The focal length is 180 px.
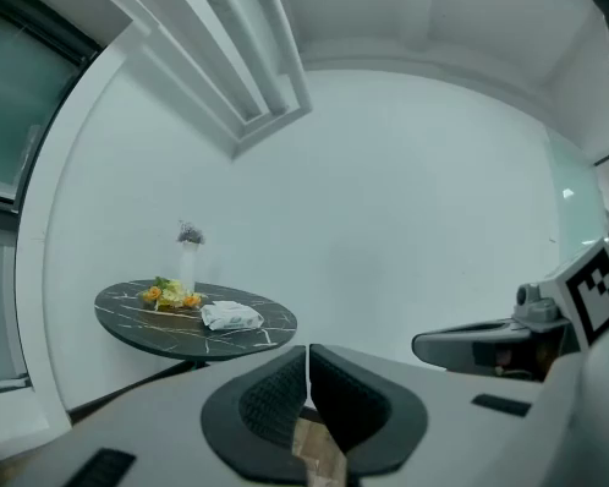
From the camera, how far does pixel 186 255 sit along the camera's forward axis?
758 millimetres

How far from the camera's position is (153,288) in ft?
1.719

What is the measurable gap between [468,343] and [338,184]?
103.0cm

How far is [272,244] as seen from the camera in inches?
43.15

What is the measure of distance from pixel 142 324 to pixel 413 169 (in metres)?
1.353

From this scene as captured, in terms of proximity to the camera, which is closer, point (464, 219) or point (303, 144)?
point (464, 219)

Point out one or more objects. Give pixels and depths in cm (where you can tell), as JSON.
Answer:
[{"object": "wet wipes pack", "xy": [231, 313], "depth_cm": 52.2}, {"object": "round black table", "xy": [132, 317]}]

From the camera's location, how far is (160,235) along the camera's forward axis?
84.9cm

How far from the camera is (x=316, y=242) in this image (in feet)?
3.354

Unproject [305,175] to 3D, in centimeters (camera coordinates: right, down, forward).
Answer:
(0.3, -41.8, 110.6)

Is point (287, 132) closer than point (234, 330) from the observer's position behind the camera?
No

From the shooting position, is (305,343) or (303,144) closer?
(305,343)

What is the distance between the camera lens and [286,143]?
1.184 m

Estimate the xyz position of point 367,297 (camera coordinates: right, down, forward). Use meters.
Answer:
(0.329, 0.281, 0.901)

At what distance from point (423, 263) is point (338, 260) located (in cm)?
45.4

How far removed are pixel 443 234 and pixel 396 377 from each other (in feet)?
3.450

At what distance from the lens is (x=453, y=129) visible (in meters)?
0.885

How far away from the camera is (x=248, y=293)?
107.4cm
